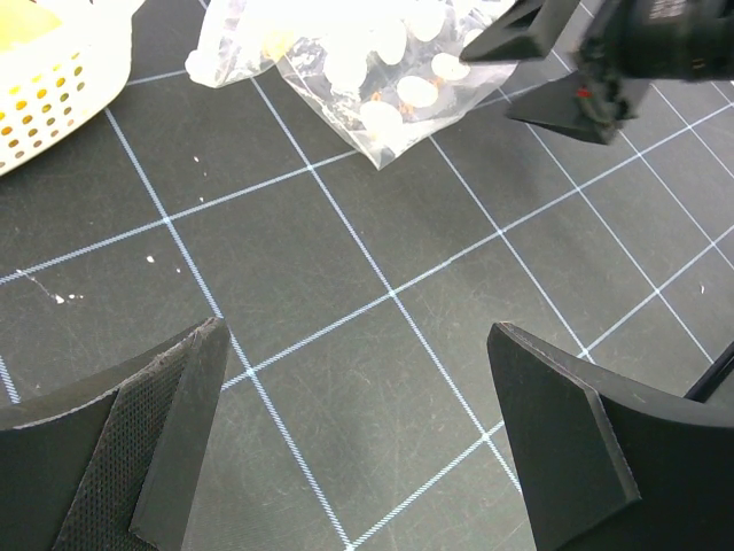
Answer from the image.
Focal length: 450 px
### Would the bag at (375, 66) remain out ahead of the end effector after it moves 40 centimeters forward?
no

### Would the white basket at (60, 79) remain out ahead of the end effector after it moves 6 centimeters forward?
yes

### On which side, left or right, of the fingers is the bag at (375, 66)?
right

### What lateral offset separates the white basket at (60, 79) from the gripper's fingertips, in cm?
left 15.7

